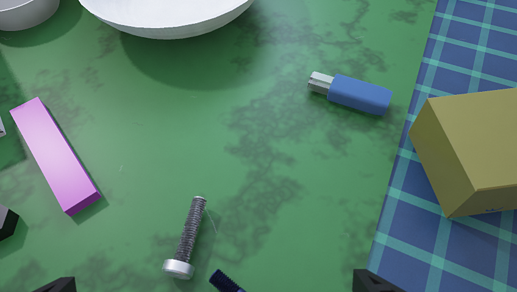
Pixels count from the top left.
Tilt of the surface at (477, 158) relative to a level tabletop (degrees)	0
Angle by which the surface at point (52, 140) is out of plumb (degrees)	90
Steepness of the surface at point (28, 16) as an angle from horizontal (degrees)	75
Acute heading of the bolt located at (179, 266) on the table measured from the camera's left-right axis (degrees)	79
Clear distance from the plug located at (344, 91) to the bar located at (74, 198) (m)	0.147
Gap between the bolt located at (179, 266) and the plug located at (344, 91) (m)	0.105
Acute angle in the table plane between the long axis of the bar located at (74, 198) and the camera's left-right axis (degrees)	51
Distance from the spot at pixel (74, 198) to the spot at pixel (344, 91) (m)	0.174
